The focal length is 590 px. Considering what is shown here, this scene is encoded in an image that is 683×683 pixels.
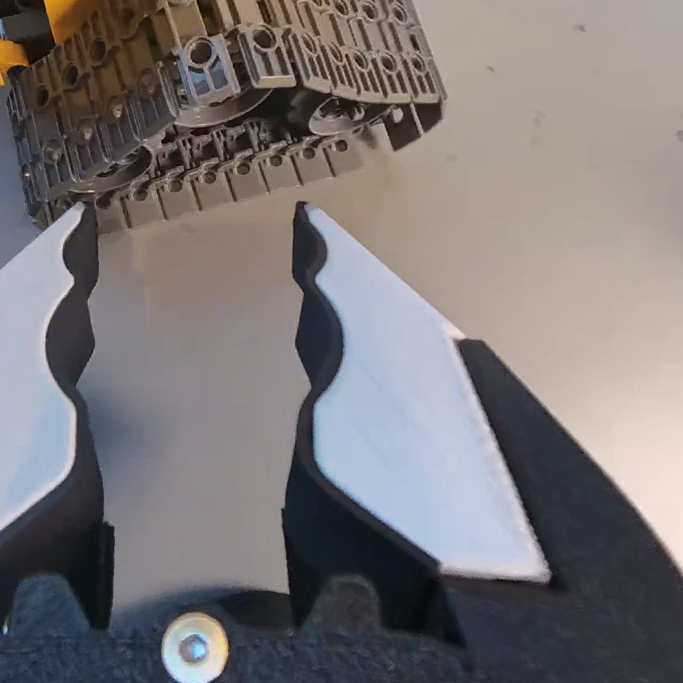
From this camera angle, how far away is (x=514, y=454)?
84 mm

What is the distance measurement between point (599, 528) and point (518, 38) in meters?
0.213

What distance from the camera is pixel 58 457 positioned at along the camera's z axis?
0.069 m

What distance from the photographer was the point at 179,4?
113mm

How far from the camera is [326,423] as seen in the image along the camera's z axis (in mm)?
82

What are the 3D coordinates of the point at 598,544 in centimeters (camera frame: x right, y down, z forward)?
(2.6, 2.1, 7.6)

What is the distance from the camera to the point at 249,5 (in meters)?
0.120

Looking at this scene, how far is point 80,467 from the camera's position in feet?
0.231

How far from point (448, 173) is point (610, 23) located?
98mm

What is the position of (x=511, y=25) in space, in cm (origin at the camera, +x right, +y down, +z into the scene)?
(6.3, -12.3, 23.6)

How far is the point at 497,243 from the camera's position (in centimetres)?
21.9

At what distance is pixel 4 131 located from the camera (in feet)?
0.571

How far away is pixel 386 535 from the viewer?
71 mm

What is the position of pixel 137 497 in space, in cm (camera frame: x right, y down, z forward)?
(-6.1, 4.6, 17.2)
